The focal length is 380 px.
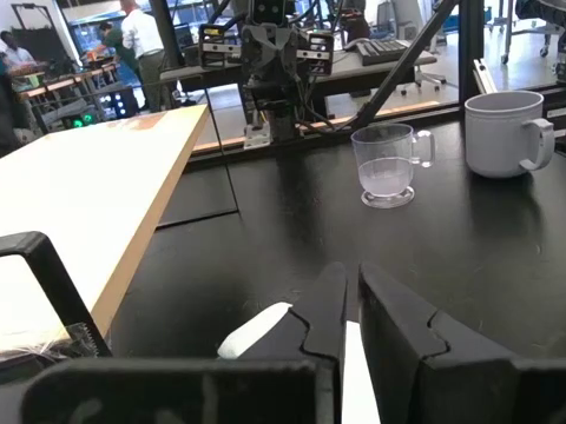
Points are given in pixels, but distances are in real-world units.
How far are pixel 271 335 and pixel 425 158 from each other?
0.556 m

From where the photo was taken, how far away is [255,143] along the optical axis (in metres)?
0.763

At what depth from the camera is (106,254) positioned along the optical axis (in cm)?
17.0

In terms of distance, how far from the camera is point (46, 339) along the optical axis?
12.5cm

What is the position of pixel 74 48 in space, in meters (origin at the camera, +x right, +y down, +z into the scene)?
(-2.183, -1.722, 4.216)

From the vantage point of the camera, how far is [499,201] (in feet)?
1.352

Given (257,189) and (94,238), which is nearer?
(94,238)

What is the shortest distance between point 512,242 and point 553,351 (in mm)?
132

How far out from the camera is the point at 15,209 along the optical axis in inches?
10.05

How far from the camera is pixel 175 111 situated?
471mm

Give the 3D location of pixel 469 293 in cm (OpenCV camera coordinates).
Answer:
(15.3, 6.7, 29.8)

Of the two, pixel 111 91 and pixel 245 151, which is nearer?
pixel 245 151

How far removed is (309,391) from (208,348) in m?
0.300

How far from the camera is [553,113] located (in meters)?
0.699

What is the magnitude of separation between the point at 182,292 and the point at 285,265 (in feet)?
0.349

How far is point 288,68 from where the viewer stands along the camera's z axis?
1.810 ft

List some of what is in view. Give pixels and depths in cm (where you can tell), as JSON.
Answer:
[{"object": "grey mug", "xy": [505, 132], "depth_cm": 41.4}, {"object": "glass cup", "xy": [384, 163]}]

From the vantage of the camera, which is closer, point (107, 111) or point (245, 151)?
point (245, 151)
